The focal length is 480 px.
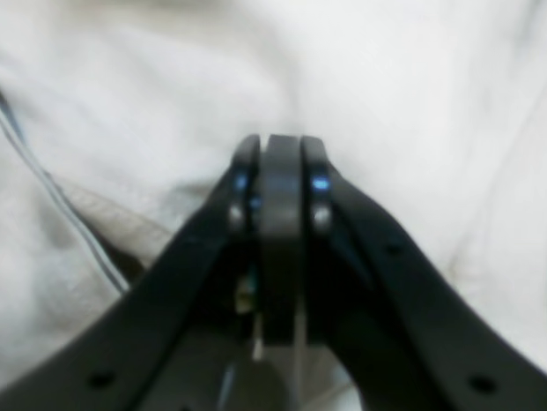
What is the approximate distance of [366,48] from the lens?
0.123 metres

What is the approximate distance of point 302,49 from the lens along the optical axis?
0.123 m

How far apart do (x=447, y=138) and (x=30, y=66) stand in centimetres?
11.0

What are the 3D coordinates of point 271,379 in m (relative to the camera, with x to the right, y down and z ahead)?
(0.000, 0.042, 0.115)

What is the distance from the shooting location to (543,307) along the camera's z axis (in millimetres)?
127

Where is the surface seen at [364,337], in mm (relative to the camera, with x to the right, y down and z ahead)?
(15, 22, 79)

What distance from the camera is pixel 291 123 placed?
124mm

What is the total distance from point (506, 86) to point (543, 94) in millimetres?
10

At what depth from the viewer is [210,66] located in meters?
0.125

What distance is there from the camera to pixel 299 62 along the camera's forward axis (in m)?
0.123

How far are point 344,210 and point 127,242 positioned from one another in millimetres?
57

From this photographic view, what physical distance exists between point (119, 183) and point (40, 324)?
37mm

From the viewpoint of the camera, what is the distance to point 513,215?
0.411 feet

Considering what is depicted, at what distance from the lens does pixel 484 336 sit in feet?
0.210

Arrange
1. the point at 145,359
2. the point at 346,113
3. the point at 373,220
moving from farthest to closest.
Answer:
the point at 346,113, the point at 373,220, the point at 145,359

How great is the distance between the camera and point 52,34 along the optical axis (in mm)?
128

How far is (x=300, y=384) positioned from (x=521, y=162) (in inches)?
3.15

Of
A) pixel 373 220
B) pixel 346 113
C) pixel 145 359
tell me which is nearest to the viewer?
pixel 145 359

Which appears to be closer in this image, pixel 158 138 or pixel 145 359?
pixel 145 359

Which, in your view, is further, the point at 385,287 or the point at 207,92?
the point at 207,92

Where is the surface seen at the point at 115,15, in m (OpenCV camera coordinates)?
(-0.040, -0.049, 0.126)

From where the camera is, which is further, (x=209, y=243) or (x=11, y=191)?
(x=11, y=191)

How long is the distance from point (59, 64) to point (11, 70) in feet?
0.040
